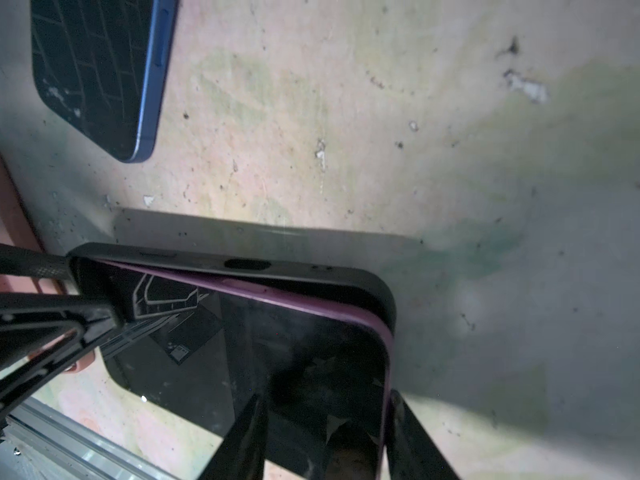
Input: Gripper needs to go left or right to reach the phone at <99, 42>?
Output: left
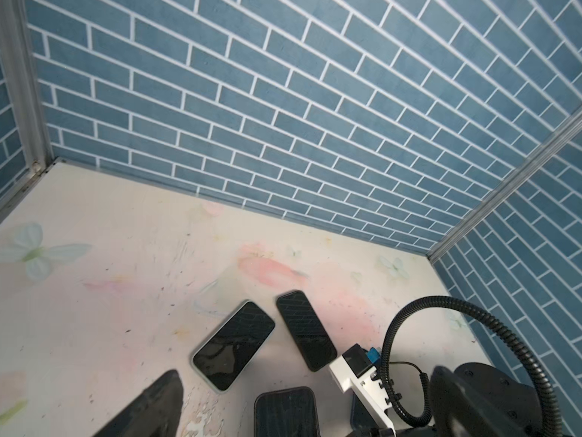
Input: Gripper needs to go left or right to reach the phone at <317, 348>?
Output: right
